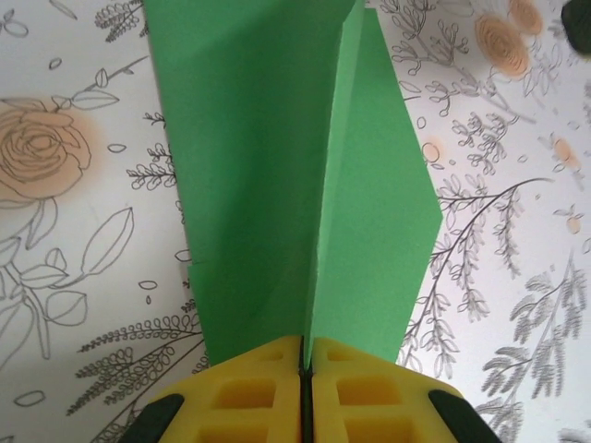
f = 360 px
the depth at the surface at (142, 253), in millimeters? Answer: 98 millimeters
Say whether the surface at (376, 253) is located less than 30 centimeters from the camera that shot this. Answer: yes
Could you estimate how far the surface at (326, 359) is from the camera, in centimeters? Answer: 7.7 centimeters
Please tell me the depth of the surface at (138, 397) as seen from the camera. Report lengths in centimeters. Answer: 8.9 centimeters
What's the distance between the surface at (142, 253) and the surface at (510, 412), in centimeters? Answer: 14.0 centimeters
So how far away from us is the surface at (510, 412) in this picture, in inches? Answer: 5.2 inches
